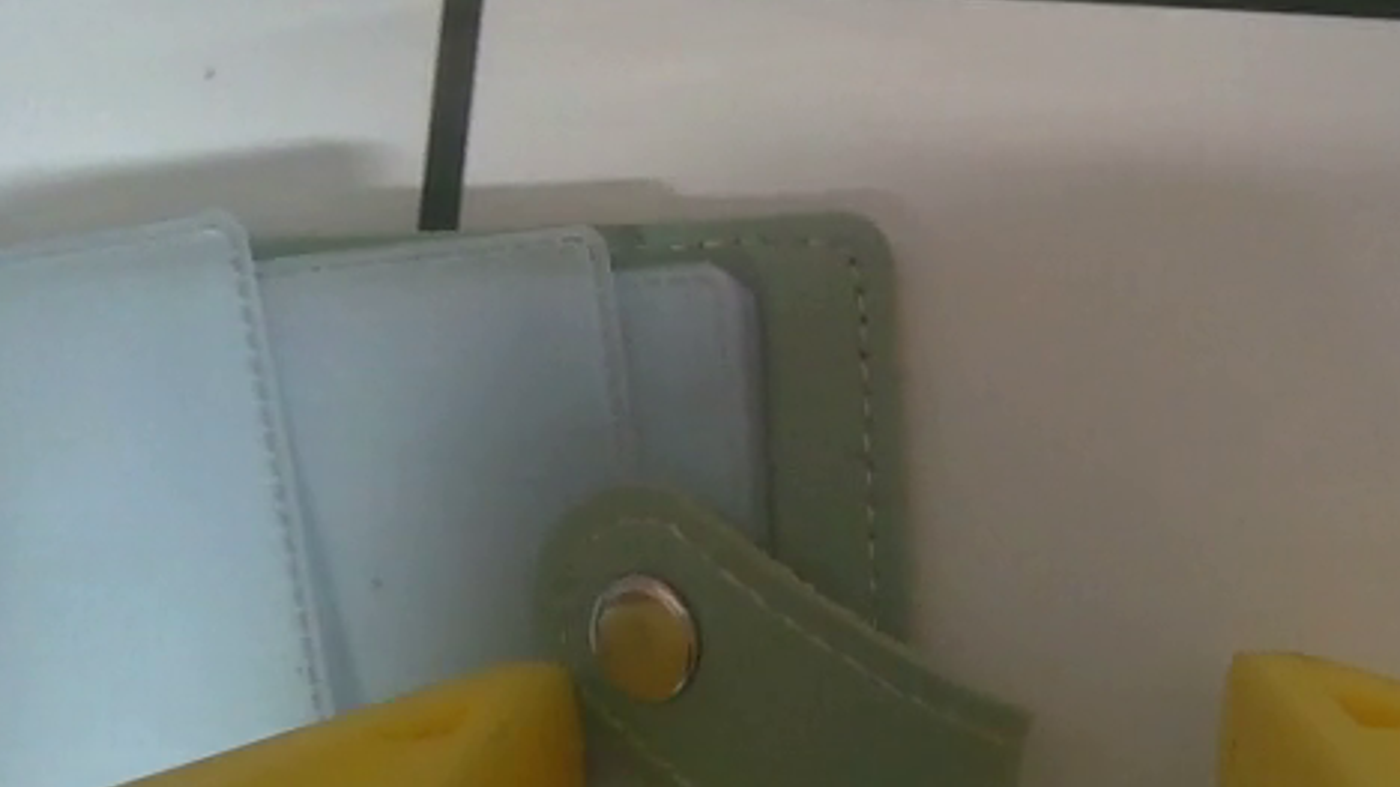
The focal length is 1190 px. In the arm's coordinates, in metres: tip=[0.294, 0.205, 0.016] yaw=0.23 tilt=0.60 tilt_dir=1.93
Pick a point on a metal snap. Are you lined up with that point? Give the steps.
Metal snap: at (644, 638)
Spot straight below the gripper: (899, 719)
Gap right in the picture ≈ -0.020 m
Gap up in the picture ≈ 0.007 m
Picture right, in the arm's axes = (cos(yaw), sin(yaw)) = (cos(0.23), sin(0.23)) = (0.974, 0.228)
Picture up, in the arm's axes = (-sin(yaw), cos(yaw)) = (-0.228, 0.974)
Move = gap right · picture right + gap up · picture up = -0.020 · (0.974, 0.228) + 0.007 · (-0.228, 0.974) = (-0.021, 0.002) m
Goal = tip + move = (0.294, 0.205) + (-0.021, 0.002) = (0.273, 0.207) m
Length of the move = √((-0.021)² + 0.002²) = 0.021 m
Lined up (within 0.02 m)? 0.021 ≥ 0.02, so no
